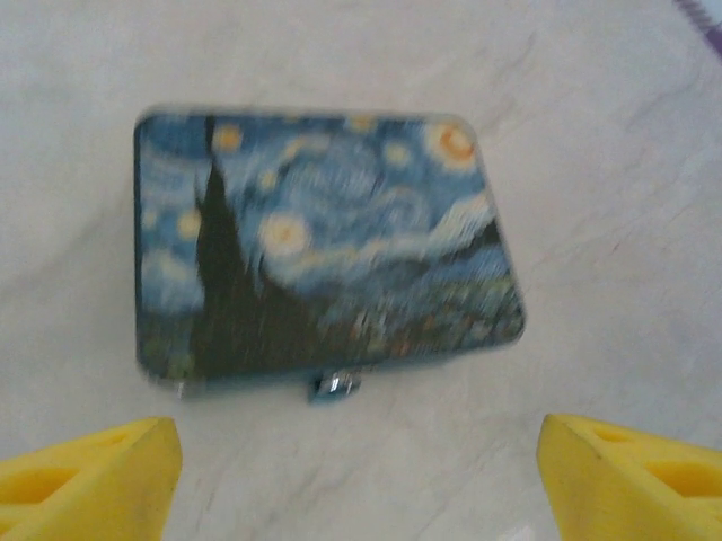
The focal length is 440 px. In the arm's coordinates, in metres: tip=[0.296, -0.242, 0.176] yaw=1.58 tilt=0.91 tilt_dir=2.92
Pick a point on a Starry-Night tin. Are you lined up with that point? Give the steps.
Starry-Night tin: pixel (327, 248)
Where the gripper would land if lowered vertically: (271, 457)
Gap right in the image ≈ 0.010 m
Gap up in the image ≈ 0.086 m
Image right, in the arm's axes = (cos(yaw), sin(yaw)) = (cos(1.58), sin(1.58)) = (-0.009, 1.000)
Image up, in the arm's axes = (-sin(yaw), cos(yaw)) = (-1.000, -0.009)
Move = gap right * image right + gap up * image up = 0.010 * (-0.009, 1.000) + 0.086 * (-1.000, -0.009) = (-0.086, 0.009) m
Goal = tip + move = (0.296, -0.242) + (-0.086, 0.009) = (0.210, -0.233) m
Distance to move = sqrt((-0.086)^2 + 0.009^2) = 0.086 m
Lined up (within 0.02 m)? 0.086 >= 0.02, so no
